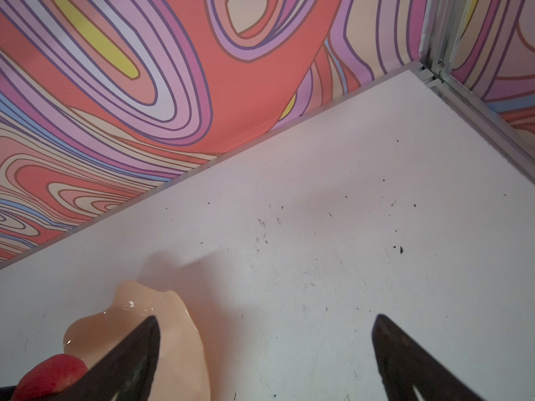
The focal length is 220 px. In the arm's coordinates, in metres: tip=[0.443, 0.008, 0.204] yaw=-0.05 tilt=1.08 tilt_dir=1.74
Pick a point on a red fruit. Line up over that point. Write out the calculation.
Red fruit: at (62, 369)
Spot straight below the gripper: (327, 343)
Error right in the picture ≈ -0.233 m
Error up in the picture ≈ -0.020 m
Picture right, in the arm's axes = (cos(yaw), sin(yaw)) = (cos(-0.05), sin(-0.05)) = (0.999, -0.050)
Picture up, in the arm's axes = (-sin(yaw), cos(yaw)) = (0.050, 0.999)
Move = error right * picture right + error up * picture up = -0.233 * (0.999, -0.050) + (-0.020) * (0.050, 0.999) = (-0.234, -0.008) m
Goal = tip + move = (0.443, 0.008) + (-0.234, -0.008) = (0.209, 0.000) m
Length of the move = sqrt((-0.234)^2 + (-0.008)^2) = 0.234 m
Lined up already (within 0.02 m)? 0.234 >= 0.02, so no
